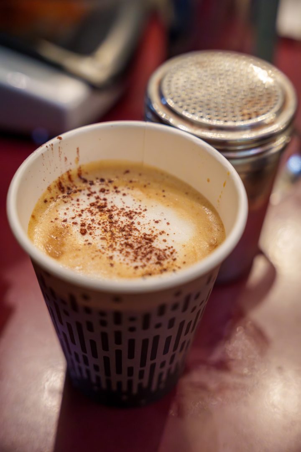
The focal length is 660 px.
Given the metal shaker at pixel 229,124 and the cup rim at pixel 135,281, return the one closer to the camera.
cup rim
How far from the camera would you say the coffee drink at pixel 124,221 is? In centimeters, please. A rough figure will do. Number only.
26
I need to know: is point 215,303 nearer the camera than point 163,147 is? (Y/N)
N.
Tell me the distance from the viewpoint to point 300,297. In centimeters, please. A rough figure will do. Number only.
33
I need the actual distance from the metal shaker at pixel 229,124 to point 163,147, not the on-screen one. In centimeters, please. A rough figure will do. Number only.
3
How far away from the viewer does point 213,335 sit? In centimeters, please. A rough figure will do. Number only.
32
